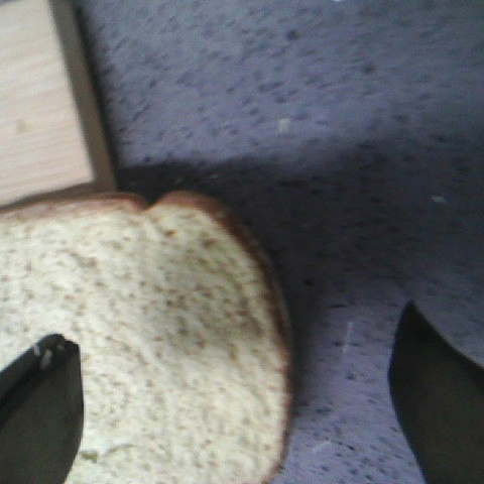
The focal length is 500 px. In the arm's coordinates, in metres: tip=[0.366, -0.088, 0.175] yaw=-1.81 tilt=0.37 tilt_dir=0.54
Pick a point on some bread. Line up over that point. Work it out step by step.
Bread: pixel (163, 291)
Going straight down, the gripper lands at: (265, 322)
Gap right in the image ≈ -0.032 m
Gap up in the image ≈ 0.009 m
Image right, in the arm's axes = (cos(yaw), sin(yaw)) = (cos(-1.81), sin(-1.81)) = (-0.237, -0.972)
Image up, in the arm's axes = (-sin(yaw), cos(yaw)) = (0.972, -0.237)
Move = gap right × image right + gap up × image up = -0.032 × (-0.237, -0.972) + 0.009 × (0.972, -0.237) = (0.016, 0.029) m
New position = tip + move = (0.366, -0.088) + (0.016, 0.029) = (0.382, -0.059) m
Length of the move = √(0.016² + 0.029²) = 0.033 m
Lined up already (within 0.02 m)? 0.033 ≥ 0.02, so no
